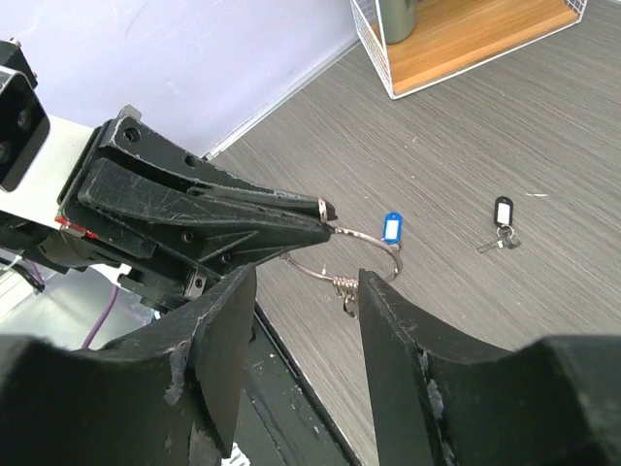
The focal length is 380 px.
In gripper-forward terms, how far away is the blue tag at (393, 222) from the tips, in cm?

~26.1 cm

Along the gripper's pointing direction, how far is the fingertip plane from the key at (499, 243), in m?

~0.207 m

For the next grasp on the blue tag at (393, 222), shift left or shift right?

right

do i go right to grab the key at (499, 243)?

yes

